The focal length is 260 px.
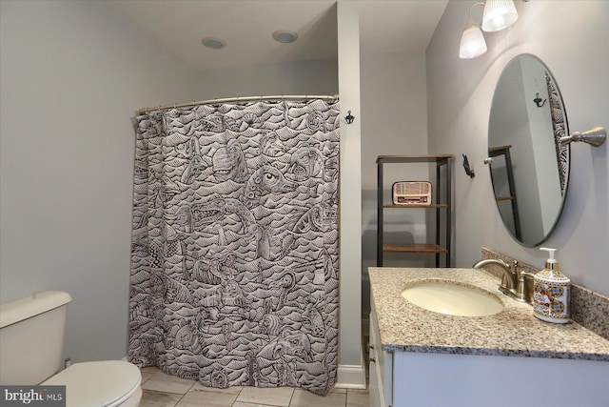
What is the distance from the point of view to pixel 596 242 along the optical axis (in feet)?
2.47

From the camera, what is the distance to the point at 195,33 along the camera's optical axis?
2.18 meters

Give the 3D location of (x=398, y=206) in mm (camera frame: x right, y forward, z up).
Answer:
(685, 1903, -21)

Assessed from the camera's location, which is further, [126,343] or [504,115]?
[126,343]

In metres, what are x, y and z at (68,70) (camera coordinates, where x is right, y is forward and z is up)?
(-1.42, 1.57, 0.80)

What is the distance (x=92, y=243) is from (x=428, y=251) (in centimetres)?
227

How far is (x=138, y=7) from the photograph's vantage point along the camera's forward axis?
1856 millimetres

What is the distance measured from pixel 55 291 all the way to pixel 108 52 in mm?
1574

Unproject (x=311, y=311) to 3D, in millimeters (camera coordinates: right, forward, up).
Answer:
(46, 1695, -700)

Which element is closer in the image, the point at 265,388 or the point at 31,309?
the point at 31,309

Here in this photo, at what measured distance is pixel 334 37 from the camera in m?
2.26

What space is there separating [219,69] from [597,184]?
3.03 metres

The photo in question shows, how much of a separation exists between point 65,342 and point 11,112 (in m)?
1.30

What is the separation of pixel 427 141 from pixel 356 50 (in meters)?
1.14

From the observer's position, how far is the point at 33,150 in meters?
1.40

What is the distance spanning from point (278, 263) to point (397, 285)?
33.5 inches

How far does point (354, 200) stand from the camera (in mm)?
1752

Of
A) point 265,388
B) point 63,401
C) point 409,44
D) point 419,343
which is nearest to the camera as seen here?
point 419,343

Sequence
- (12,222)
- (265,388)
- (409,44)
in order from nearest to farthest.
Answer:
(12,222) < (265,388) < (409,44)

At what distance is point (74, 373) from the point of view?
126 centimetres

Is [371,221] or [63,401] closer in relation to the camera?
[63,401]

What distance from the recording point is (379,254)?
194cm

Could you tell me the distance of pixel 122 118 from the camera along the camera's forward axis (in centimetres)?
191
